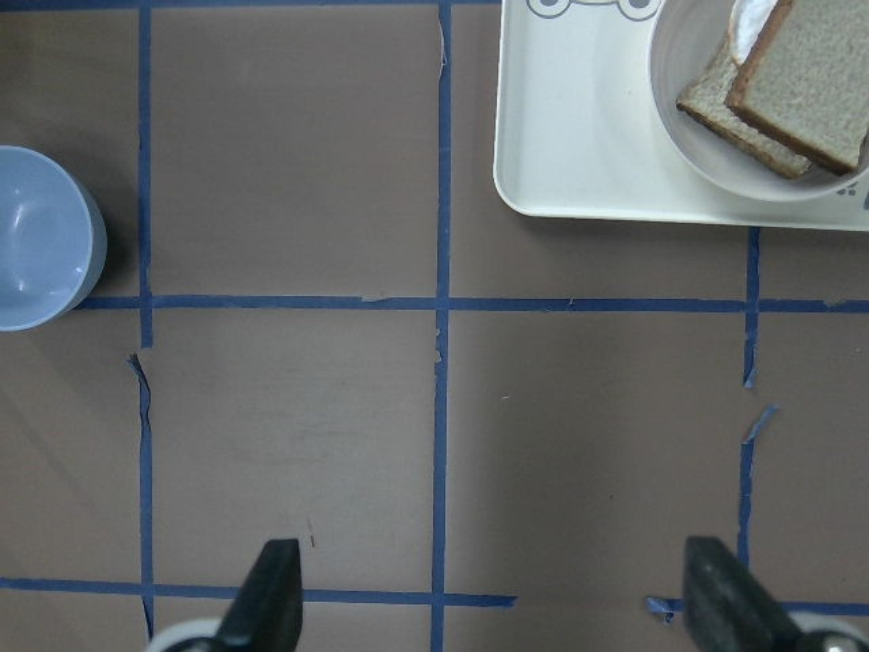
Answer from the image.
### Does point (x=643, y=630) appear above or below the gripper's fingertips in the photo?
below

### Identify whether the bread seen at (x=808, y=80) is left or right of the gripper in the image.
right

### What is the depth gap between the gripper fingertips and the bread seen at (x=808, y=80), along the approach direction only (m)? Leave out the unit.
0.304

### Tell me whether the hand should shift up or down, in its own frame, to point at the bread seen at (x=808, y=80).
up

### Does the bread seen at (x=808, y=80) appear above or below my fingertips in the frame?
above

